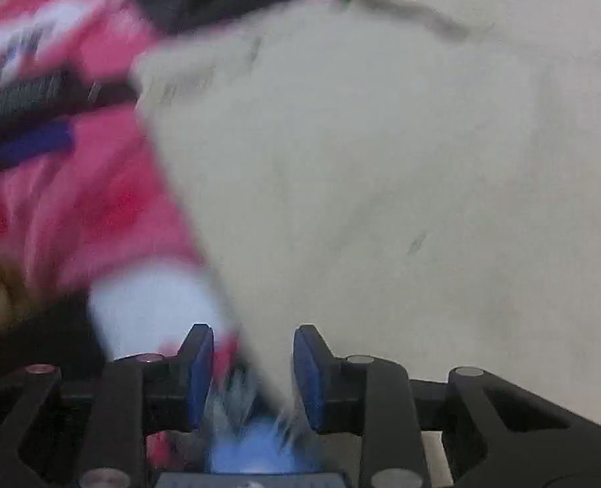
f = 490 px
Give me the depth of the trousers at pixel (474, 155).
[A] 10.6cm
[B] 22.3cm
[B] 22.3cm
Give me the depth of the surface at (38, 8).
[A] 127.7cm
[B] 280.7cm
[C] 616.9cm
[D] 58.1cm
[D] 58.1cm
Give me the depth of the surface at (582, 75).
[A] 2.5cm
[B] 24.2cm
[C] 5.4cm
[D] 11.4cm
[B] 24.2cm
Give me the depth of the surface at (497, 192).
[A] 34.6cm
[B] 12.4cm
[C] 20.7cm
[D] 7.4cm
[C] 20.7cm
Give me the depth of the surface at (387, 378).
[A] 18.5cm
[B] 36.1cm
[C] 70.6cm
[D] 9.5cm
[D] 9.5cm
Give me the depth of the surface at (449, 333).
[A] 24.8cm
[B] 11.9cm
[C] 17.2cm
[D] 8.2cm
[C] 17.2cm
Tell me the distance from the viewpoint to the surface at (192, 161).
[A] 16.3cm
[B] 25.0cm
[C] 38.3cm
[B] 25.0cm
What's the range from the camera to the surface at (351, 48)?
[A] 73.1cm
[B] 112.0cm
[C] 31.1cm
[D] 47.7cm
[C] 31.1cm
